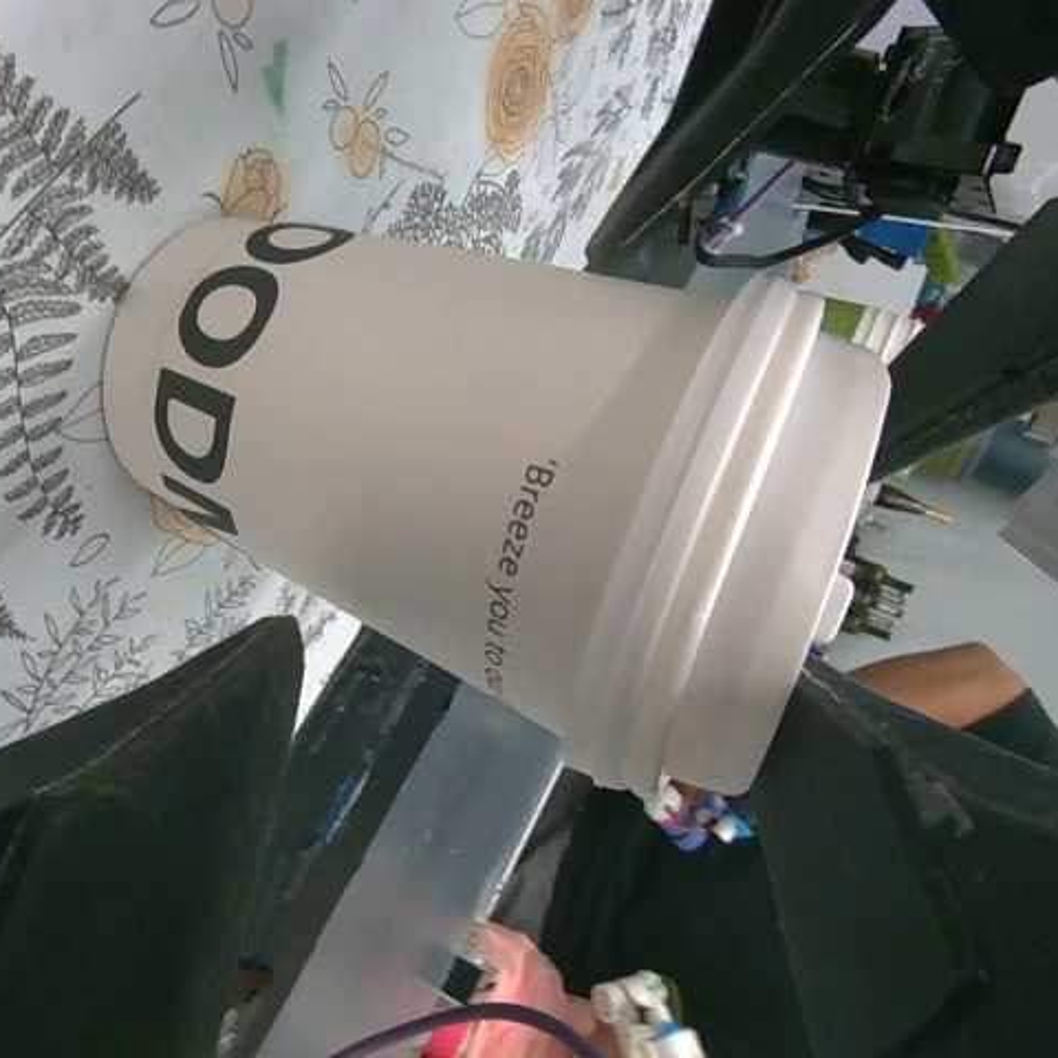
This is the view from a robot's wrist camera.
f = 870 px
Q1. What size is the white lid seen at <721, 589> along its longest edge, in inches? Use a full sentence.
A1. The length of the white lid seen at <721, 589> is about 2.7 inches.

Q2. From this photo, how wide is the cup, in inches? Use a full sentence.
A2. The cup is roughly 2.7 inches across.

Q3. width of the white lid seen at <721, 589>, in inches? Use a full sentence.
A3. The width of the white lid seen at <721, 589> is 1.1 inches.

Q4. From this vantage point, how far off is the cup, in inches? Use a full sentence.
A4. The z-distance from the camera to the cup is 4.8 inches.

